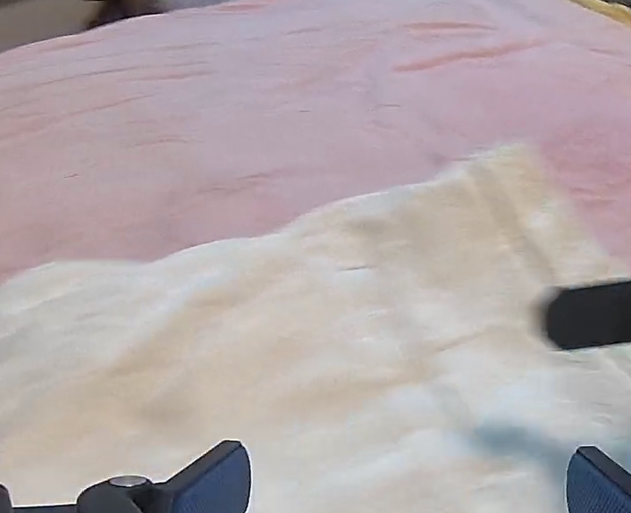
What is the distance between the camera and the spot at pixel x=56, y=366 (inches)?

9.5

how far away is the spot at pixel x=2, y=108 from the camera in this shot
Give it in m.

0.525

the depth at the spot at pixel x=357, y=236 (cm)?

30.4

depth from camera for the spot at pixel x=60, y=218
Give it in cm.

38.3

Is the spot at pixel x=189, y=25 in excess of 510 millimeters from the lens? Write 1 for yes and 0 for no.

1

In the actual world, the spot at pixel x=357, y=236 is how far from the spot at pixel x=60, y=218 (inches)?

7.5

